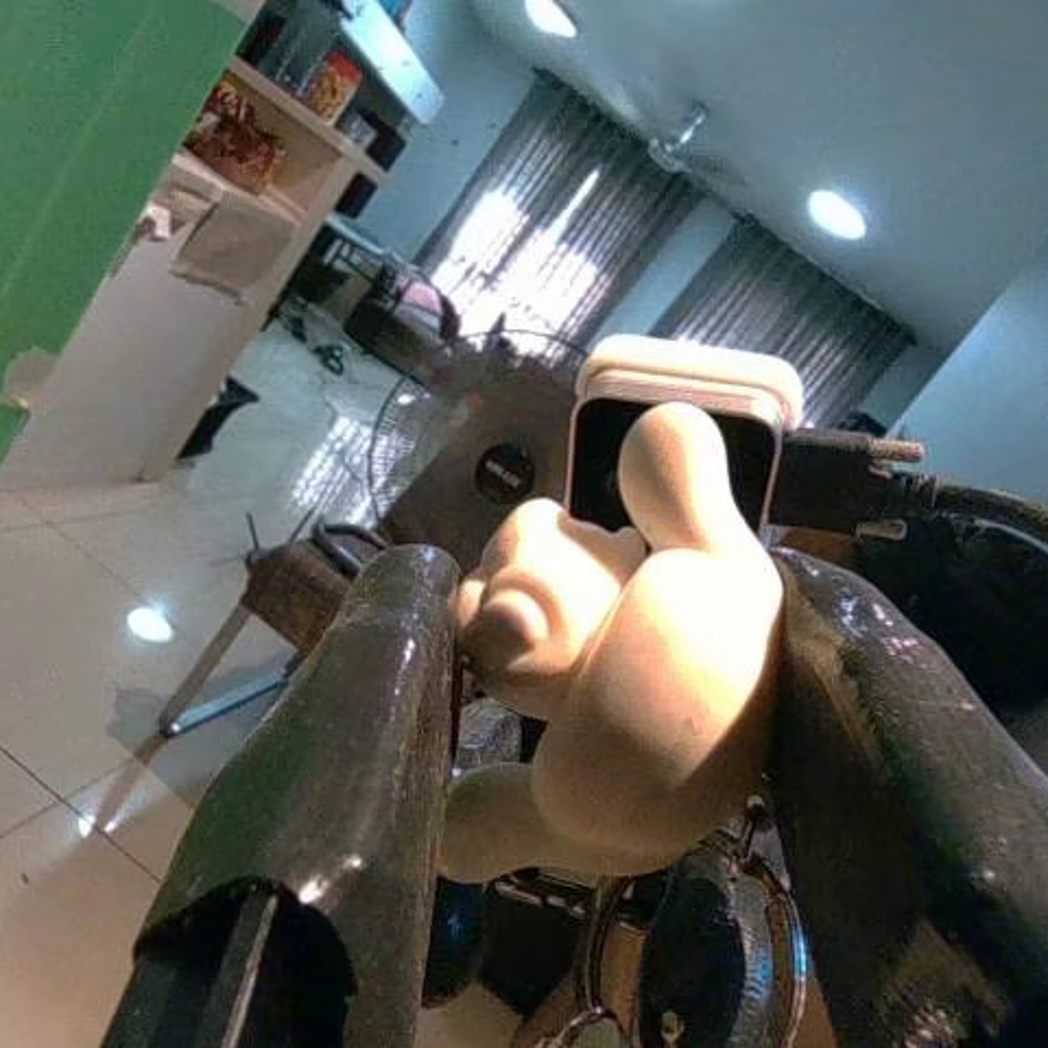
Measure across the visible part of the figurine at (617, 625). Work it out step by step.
Real size ~ 4.8 cm
Edges: (604, 873), (629, 429)
Apparent size = sqrt((629 - 604)**2 + (873 - 429)**2) = 445 px
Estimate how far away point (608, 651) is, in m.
0.086
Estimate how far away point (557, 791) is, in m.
0.089
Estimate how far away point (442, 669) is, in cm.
8.4
